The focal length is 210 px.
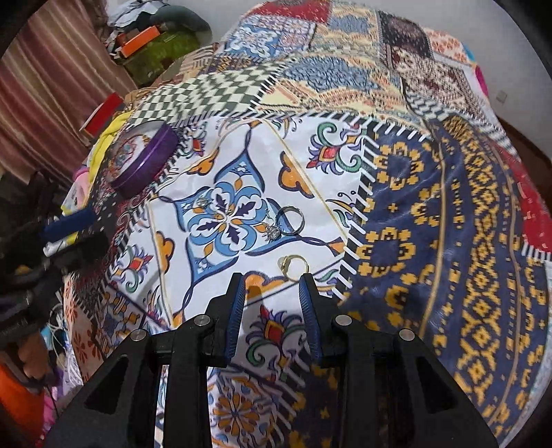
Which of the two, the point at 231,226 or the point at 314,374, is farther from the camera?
the point at 231,226

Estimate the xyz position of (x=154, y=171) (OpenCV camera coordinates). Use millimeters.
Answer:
(-129, -63, 209)

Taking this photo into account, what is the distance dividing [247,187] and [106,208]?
19.6 centimetres

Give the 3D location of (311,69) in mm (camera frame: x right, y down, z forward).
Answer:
(54, -199, 210)

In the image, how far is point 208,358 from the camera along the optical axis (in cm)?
6.4

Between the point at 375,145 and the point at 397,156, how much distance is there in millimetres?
20

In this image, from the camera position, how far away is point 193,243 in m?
0.166

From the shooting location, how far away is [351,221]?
0.146 meters

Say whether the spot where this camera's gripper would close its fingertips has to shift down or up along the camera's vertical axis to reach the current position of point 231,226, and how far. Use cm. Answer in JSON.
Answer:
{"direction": "up", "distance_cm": 3.7}

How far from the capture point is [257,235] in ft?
0.524

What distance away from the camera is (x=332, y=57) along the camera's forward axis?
235mm

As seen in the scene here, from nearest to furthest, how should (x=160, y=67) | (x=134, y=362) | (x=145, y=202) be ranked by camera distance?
(x=134, y=362) → (x=145, y=202) → (x=160, y=67)

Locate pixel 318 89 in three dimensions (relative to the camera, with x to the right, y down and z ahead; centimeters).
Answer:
(5.3, -14.7, 18.7)

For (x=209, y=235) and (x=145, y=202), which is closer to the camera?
(x=209, y=235)

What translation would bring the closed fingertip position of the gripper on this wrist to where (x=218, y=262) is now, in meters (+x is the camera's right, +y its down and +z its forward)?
(-0.038, -0.011, 0.025)

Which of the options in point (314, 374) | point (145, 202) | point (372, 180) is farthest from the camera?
point (145, 202)

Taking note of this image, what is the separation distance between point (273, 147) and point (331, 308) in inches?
5.12

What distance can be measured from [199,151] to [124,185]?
94 mm

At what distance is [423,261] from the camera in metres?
0.093

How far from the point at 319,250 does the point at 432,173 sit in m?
0.104

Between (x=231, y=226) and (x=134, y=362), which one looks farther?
(x=231, y=226)

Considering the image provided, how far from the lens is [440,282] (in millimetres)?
80

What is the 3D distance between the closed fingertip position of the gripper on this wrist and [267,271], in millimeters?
18

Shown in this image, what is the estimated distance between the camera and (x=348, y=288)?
0.126 meters

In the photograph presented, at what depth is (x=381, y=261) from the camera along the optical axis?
0.121m

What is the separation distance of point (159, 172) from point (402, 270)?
0.244m

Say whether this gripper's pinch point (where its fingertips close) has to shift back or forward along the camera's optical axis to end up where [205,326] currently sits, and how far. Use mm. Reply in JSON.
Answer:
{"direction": "back", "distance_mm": 56}
